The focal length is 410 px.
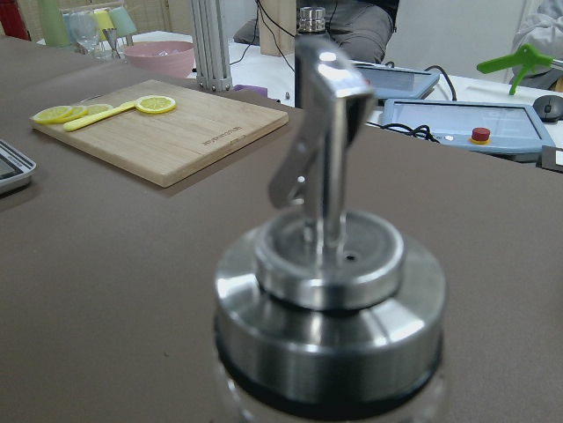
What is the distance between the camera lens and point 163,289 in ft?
1.088

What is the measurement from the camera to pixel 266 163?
1.679ft

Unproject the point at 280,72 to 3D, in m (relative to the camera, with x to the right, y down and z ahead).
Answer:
(-0.007, -0.410, 1.214)

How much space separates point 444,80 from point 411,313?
1.096 meters

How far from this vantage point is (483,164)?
1.615ft

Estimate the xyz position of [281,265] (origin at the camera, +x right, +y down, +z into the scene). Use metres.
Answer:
(0.000, 0.021, 0.154)

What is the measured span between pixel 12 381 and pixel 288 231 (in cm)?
22.6

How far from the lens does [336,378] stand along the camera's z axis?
0.145 meters

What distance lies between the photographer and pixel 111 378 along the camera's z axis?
0.870 ft

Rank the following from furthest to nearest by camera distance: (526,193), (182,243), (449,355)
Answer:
(526,193) → (182,243) → (449,355)

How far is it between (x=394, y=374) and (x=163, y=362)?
17.9cm

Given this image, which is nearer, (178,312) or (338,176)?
(338,176)

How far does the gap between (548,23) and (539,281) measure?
1.151 meters

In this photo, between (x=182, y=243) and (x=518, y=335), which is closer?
(x=518, y=335)

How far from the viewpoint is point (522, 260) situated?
348 millimetres

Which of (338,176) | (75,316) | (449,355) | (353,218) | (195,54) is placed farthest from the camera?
(195,54)

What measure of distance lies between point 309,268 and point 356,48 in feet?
4.418

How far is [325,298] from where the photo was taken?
0.147m

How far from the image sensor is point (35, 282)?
13.51 inches

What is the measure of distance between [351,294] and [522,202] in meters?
0.357

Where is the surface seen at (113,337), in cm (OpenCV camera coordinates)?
(-12.2, 9.1, 29.3)

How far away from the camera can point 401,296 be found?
160mm

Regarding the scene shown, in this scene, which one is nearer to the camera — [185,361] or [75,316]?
[185,361]
